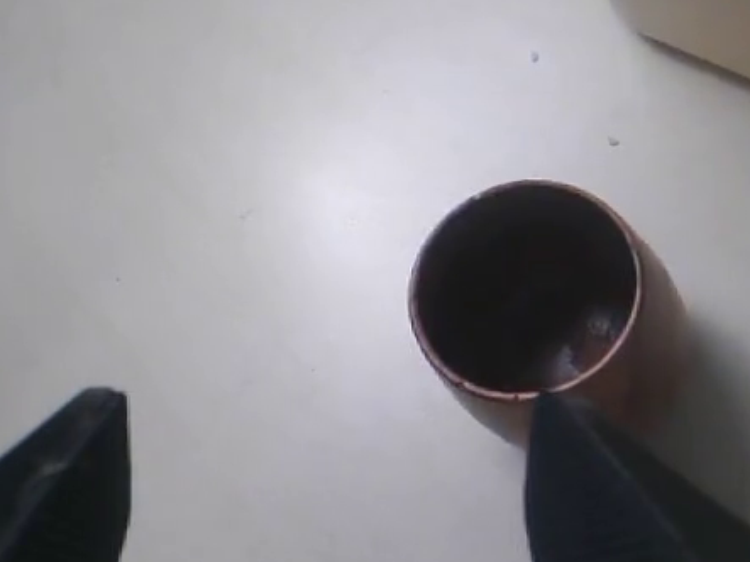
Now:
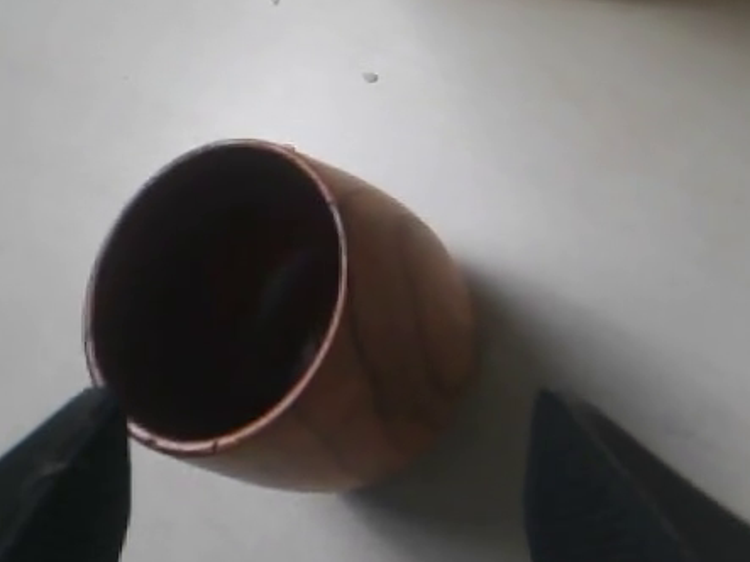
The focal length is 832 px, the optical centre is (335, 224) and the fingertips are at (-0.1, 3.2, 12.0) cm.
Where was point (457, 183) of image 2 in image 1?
[680, 247]
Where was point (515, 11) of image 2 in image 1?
[749, 116]
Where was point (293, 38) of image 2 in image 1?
[547, 93]
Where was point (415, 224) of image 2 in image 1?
[667, 275]
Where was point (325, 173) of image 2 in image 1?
[626, 224]
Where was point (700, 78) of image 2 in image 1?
out of view
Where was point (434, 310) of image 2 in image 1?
[676, 342]
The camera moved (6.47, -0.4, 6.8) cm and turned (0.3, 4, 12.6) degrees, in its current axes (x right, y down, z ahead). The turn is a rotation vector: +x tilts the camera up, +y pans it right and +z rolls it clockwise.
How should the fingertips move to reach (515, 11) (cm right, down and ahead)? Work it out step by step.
In image 1: (749, 116)
Lens distortion: small
Corrected for the turn = (749, 116) rotated by (-0.3, -4, -12.6) degrees = (647, 45)
Disparity in x = 647 - 515 = 132 px
Pixels from centre = 647 - 335 = 312 px
Depth = (focal length * move right - pixels from centre * move ahead) / disparity = (832 * 6.47 - 312 * 6.8) / 132 = (5383.04 - 2121.6) / 132 = 3261.44 / 132 = 24.7 cm
Right of the camera = (x - centre x) * depth / focal length = (515 - 335) * 24.7 / 832 = 5.3 cm
Down from the camera = (y - centre y) * depth / focal length = (11 - 224) * 24.7 / 832 = -6.3 cm
From the fingertips = (right, down, depth) - fingertips = (5.3, -6.3, 24.7) - (-0.1, 3.2, 12.0) = (5.4, -9.5, 12.7) cm
Between the fingers? no
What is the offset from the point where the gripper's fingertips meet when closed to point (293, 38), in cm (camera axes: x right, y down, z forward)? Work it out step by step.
In image 1: (547, 93)
Lens distortion: small
Corrected for the turn = (547, 93) rotated by (-0.3, -4, -12.6) degrees = (454, 63)
Disparity in x = 454 - 293 = 161 px
Pixels from centre = 454 - 335 = 119 px
Depth = (focal length * move right - pixels from centre * move ahead) / disparity = (832 * 6.47 - 119 * 6.8) / 161 = (5383.04 - 809.2) / 161 = 4573.84 / 161 = 28.4 cm
Right of the camera = (x - centre x) * depth / focal length = (293 - 335) * 28.4 / 832 = -1.4 cm
Down from the camera = (y - centre y) * depth / focal length = (38 - 224) * 28.4 / 832 = -6.3 cm
From the fingertips = (right, down, depth) - fingertips = (-1.4, -6.3, 28.4) - (-0.1, 3.2, 12.0) = (-1.3, -9.5, 16.4) cm
Between the fingers? no
